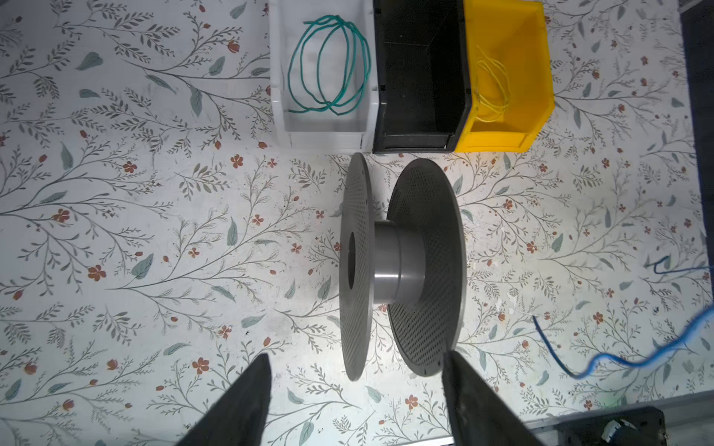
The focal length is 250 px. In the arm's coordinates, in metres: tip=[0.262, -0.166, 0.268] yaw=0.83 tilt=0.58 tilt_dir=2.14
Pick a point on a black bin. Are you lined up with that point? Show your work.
Black bin: at (413, 142)
Where the gripper would land: (323, 280)
Gap right in the picture ≈ 0.119 m
Gap up in the picture ≈ 0.177 m
Picture right, in the arm's axes = (cos(yaw), sin(yaw)) = (cos(0.83), sin(0.83)) = (0.675, 0.738)
Picture up, in the arm's axes = (-sin(yaw), cos(yaw)) = (-0.738, 0.675)
Move = gap right × picture right + gap up × picture up = 0.119 × (0.675, 0.738) + 0.177 × (-0.738, 0.675) = (-0.050, 0.207) m
Target = tip + move = (0.262, -0.166) + (-0.050, 0.207) = (0.212, 0.041) m
Distance to move = √((-0.050)² + 0.207²) = 0.213 m
Lined up (within 0.02 m)? 0.213 ≥ 0.02, so no
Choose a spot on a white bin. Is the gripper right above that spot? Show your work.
White bin: at (278, 97)
Where the gripper would land: (323, 280)
Gap right in the picture ≈ -0.054 m
Gap up in the picture ≈ 0.198 m
Picture right, in the arm's axes = (cos(yaw), sin(yaw)) = (cos(0.83), sin(0.83)) = (0.675, 0.738)
Picture up, in the arm's axes = (-sin(yaw), cos(yaw)) = (-0.738, 0.675)
Move = gap right × picture right + gap up × picture up = -0.054 × (0.675, 0.738) + 0.198 × (-0.738, 0.675) = (-0.183, 0.094) m
Target = tip + move = (0.262, -0.166) + (-0.183, 0.094) = (0.079, -0.072) m
Distance to move = √((-0.183)² + 0.094²) = 0.206 m
Lined up (within 0.02 m)? 0.206 ≥ 0.02, so no
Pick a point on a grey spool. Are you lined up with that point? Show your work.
Grey spool: at (389, 266)
Where the gripper would land: (323, 280)
Gap right in the picture ≈ 0.051 m
Gap up in the picture ≈ 0.027 m
Picture right, in the arm's axes = (cos(yaw), sin(yaw)) = (cos(0.83), sin(0.83)) = (0.675, 0.738)
Picture up, in the arm's axes = (-sin(yaw), cos(yaw)) = (-0.738, 0.675)
Move = gap right × picture right + gap up × picture up = 0.051 × (0.675, 0.738) + 0.027 × (-0.738, 0.675) = (0.014, 0.056) m
Target = tip + move = (0.262, -0.166) + (0.014, 0.056) = (0.276, -0.110) m
Distance to move = √(0.014² + 0.056²) = 0.058 m
Lined up (within 0.02 m)? 0.058 ≥ 0.02, so no
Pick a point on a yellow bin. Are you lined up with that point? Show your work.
Yellow bin: at (536, 58)
Where the gripper would land: (323, 280)
Gap right in the picture ≈ 0.290 m
Gap up in the picture ≈ 0.288 m
Picture right, in the arm's axes = (cos(yaw), sin(yaw)) = (cos(0.83), sin(0.83)) = (0.675, 0.738)
Picture up, in the arm's axes = (-sin(yaw), cos(yaw)) = (-0.738, 0.675)
Move = gap right × picture right + gap up × picture up = 0.290 × (0.675, 0.738) + 0.288 × (-0.738, 0.675) = (-0.017, 0.408) m
Target = tip + move = (0.262, -0.166) + (-0.017, 0.408) = (0.245, 0.242) m
Distance to move = √((-0.017)² + 0.408²) = 0.408 m
Lined up (within 0.02 m)? 0.408 ≥ 0.02, so no
